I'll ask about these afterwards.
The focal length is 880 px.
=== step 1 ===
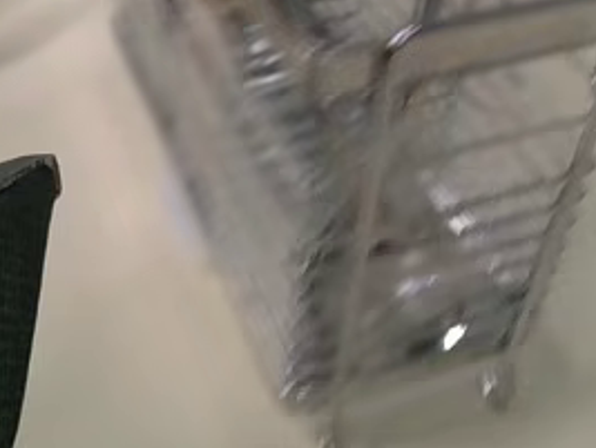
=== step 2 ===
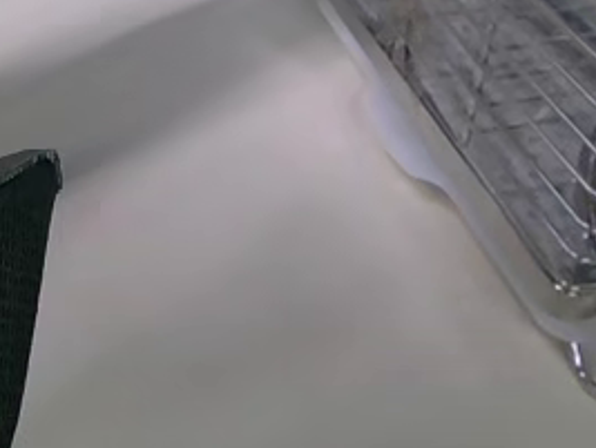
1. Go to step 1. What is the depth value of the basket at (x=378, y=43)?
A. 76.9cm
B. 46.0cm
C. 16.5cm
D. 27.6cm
C.
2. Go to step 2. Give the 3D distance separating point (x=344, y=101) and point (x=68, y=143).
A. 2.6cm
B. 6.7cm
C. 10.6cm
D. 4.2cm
C.
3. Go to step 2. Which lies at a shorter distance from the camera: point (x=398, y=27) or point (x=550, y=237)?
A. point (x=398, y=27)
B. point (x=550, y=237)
B.
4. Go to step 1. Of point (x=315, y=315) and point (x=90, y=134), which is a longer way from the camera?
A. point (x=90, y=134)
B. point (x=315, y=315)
A.
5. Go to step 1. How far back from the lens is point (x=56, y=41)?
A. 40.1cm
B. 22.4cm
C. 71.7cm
A.
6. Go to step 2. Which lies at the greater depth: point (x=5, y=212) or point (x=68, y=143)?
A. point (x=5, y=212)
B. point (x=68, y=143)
B.
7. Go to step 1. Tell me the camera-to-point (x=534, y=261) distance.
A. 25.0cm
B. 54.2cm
A.
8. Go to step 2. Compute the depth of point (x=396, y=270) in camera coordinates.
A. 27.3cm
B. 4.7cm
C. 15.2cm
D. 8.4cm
A.
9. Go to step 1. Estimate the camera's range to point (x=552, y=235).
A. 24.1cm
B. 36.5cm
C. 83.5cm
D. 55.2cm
A.
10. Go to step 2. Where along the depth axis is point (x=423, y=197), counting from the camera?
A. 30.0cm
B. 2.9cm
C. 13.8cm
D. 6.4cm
A.
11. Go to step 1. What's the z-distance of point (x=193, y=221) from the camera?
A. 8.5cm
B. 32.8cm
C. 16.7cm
B.
